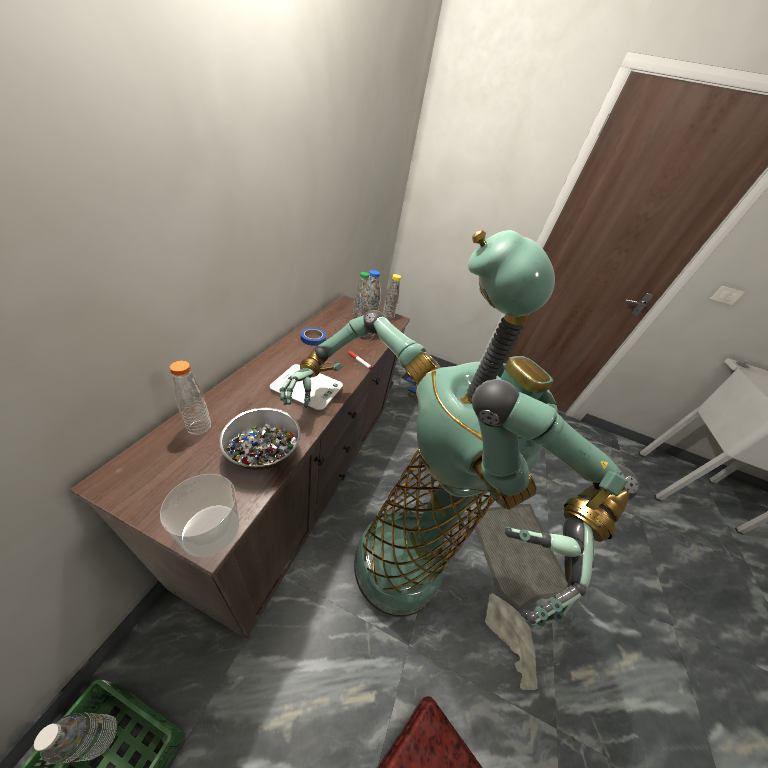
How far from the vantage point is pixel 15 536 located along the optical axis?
664mm

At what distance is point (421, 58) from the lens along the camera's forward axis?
5.202 feet

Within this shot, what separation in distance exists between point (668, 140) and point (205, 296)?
7.596ft

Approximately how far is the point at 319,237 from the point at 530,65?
4.840 ft

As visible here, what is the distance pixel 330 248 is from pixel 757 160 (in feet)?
7.004

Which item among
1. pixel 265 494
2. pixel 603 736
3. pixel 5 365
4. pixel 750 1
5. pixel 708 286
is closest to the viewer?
pixel 5 365

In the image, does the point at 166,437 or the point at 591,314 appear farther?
the point at 591,314

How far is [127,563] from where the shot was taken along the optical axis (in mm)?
1001

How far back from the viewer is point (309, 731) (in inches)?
40.41

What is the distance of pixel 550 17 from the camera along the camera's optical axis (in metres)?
1.463

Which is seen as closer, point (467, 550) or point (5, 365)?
point (5, 365)

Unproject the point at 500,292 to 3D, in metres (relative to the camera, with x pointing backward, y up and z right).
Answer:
(-0.473, 0.143, 0.182)

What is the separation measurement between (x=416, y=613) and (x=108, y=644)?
1.140 metres

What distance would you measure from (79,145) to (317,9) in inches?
32.55

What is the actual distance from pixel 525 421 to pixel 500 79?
2130 millimetres

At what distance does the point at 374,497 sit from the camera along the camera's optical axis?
1709mm

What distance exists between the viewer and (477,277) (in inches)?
88.42

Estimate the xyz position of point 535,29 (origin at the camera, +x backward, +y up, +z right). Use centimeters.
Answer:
(-150.0, 176.0, 75.2)

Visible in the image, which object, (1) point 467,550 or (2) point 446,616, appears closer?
(2) point 446,616

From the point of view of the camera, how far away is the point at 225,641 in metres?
1.156

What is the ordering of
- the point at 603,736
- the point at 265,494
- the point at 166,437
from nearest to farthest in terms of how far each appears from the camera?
the point at 265,494
the point at 166,437
the point at 603,736

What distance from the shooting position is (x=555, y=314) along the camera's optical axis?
2204mm

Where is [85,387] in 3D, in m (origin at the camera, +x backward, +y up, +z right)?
(-0.682, -0.008, -0.673)
